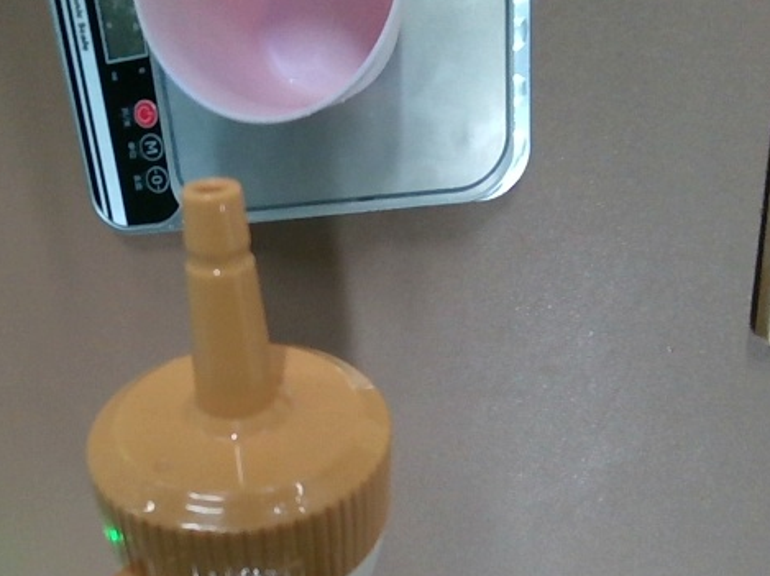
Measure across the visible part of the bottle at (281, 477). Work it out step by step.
Physical span ≈ 4.7 cm
Opposite edges: (92, 477), (388, 477)
Span in the image = 388 - 92 = 296 px
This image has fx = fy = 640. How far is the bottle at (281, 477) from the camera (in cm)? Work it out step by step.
Distance = focal length * physical span / span in the image = 640 * 4.7 / 296 = 10.2 cm
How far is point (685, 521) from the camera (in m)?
0.314
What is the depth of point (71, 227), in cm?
34.0
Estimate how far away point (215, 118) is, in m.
0.267
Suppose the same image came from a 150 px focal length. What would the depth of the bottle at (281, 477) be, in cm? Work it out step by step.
Distance = focal length * physical span / span in the image = 150 * 4.7 / 296 = 2.4 cm
